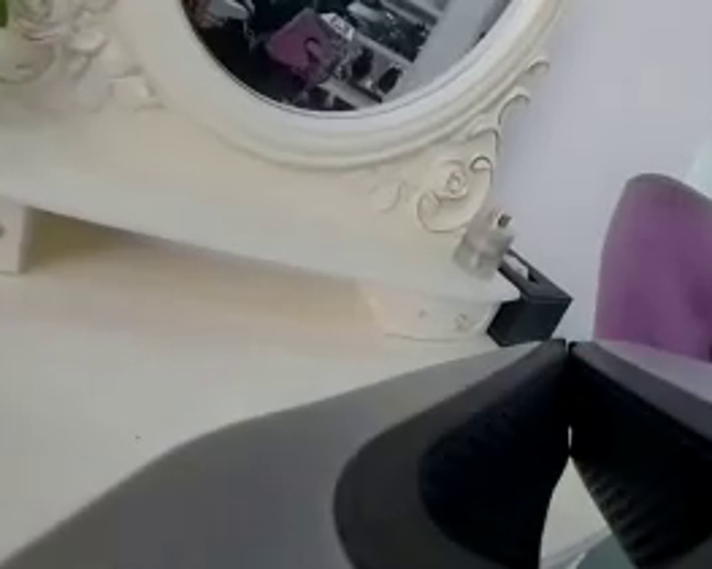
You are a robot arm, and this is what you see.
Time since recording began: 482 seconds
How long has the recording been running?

It has been running for 482 seconds.

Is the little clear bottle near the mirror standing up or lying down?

Standing upright.

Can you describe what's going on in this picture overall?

A gripper with dark, ridged fingertips reaches over a cream-coloured dressing table. An ornate framed mirror stands at the back, with a small clear bottle and a dark box-like object near its right end. Something purple and rounded is visible at the right, against a pale wall.

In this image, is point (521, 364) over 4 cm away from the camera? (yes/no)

Yes

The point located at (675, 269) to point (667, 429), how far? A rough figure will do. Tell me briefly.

Somewhere around 13 cm.

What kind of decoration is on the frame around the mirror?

It has raised, carved-looking scrolls and curls.

